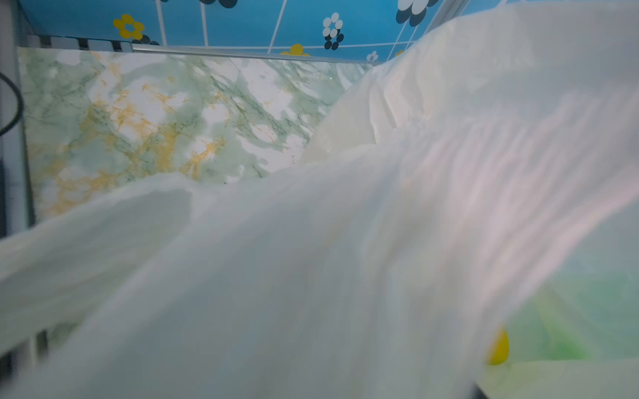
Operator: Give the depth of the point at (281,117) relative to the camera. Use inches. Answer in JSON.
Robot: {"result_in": 13.3}
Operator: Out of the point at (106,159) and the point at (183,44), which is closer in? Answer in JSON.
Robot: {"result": "point at (106,159)"}
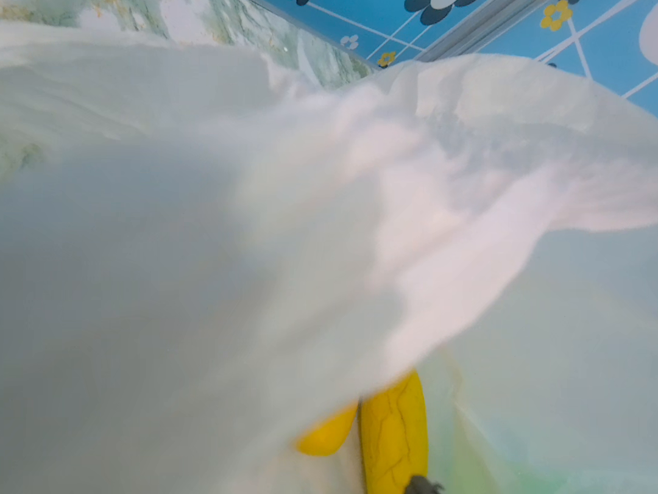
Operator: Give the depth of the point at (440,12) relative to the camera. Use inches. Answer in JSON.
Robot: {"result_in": 25.9}
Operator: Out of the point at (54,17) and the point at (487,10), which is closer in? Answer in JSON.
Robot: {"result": "point at (54,17)"}
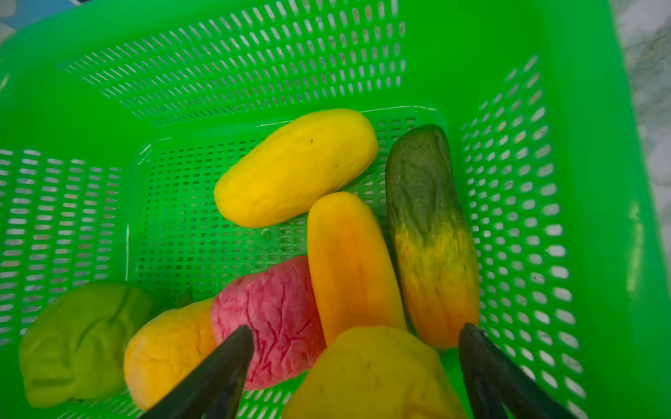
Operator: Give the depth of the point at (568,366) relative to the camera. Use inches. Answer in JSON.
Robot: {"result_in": 3.7}
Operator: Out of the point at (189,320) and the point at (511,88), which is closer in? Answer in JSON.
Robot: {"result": "point at (511,88)"}
